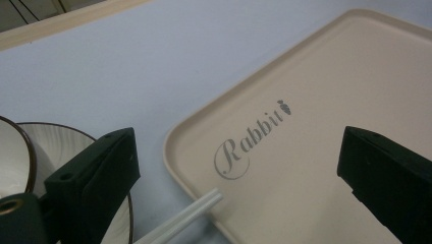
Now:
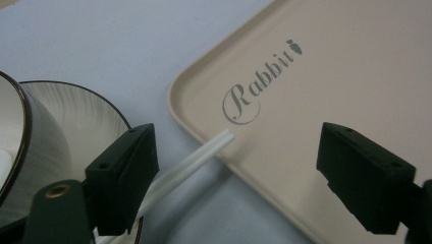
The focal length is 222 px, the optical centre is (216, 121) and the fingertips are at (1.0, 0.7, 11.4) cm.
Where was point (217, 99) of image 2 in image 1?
[209, 152]
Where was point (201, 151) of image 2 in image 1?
[191, 208]
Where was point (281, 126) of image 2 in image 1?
[268, 184]
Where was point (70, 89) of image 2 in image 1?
[72, 134]
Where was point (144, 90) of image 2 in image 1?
[141, 136]
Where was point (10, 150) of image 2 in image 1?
[1, 191]
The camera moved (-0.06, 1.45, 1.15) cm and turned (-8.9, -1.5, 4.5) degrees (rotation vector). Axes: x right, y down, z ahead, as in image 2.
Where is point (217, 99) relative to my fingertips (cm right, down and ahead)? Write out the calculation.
Same point in image 1: (209, 152)
Lens distortion: small
With the camera's turn undone = (209, 152) rotated by (8.9, 1.5, -4.5) degrees = (216, 118)
Disparity in y = 118 - 99 = 19 px
Pixels from centre = 118 - 121 = -3 px
Depth = (focal length × move down - pixels from centre × move ahead) / disparity = (222 × 1.45 - (-3) × 1.15) / 19 = (321.9 - (-3.45)) / 19 = 325.35 / 19 = 17.1 cm
Right of the camera = (x - centre x) × depth / focal length = (217 - 216) × 17.1 / 222 = 0.1 cm
Down from the camera = (y - centre y) × depth / focal length = (99 - 121) × 17.1 / 222 = -1.7 cm
From the fingertips = (right, down, depth) - fingertips = (0.1, -1.7, 17.1) - (1.0, 0.7, 11.4) = (-0.9, -2.4, 5.7) cm
Between the fingers? no
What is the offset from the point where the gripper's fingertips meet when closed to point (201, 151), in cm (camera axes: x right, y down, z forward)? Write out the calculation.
Same point in image 1: (191, 208)
Lens distortion: small
With the camera's turn undone = (191, 208) rotated by (8.9, 1.5, -4.5) degrees = (203, 171)
Disparity in y = 171 - 151 = 20 px
Pixels from centre = 171 - 121 = 50 px
Depth = (focal length × move down - pixels from centre × move ahead) / disparity = (222 × 1.45 - 50 × 1.15) / 20 = (321.9 - 57.5) / 20 = 264.4 / 20 = 13.2 cm
Right of the camera = (x - centre x) × depth / focal length = (201 - 216) × 13.2 / 222 = -0.9 cm
Down from the camera = (y - centre y) × depth / focal length = (151 - 121) × 13.2 / 222 = 1.8 cm
From the fingertips = (right, down, depth) - fingertips = (-0.9, 1.8, 13.2) - (1.0, 0.7, 11.4) = (-1.9, 1.1, 1.8) cm
Between the fingers? maybe
